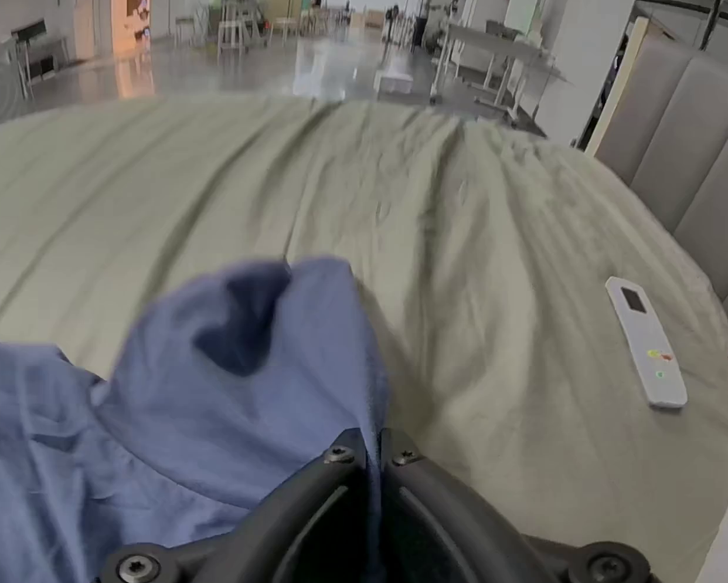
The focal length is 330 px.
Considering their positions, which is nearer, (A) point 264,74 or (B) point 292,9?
(A) point 264,74

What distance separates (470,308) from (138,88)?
3830 mm

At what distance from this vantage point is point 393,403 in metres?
0.182

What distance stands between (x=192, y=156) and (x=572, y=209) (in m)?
0.508

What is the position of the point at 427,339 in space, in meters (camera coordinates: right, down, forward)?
(0.042, 0.032, 0.218)

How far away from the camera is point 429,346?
0.215 meters

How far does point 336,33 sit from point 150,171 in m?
6.750

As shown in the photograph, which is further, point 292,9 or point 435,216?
point 292,9

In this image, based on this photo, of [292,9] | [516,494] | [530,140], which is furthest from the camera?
[292,9]

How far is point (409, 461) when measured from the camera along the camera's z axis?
84mm

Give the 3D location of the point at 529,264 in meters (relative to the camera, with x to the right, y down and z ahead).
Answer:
(0.157, -0.026, 0.290)

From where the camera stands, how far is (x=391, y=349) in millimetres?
208

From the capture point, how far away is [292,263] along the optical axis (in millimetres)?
251

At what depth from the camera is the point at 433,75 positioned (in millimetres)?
3643

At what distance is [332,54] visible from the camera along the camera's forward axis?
3.820 m

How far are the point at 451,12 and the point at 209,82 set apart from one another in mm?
5100

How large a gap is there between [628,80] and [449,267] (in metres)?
0.706

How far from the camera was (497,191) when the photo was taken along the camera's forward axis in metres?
0.385

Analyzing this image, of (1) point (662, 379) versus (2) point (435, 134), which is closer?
(1) point (662, 379)

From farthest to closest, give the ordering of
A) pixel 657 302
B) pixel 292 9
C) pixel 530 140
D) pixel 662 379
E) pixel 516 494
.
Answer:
pixel 292 9, pixel 530 140, pixel 657 302, pixel 662 379, pixel 516 494

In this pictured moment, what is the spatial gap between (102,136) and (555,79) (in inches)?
122.90

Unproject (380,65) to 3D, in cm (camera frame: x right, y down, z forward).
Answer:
(18.0, -284.5, 357.3)

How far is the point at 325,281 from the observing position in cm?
20.7
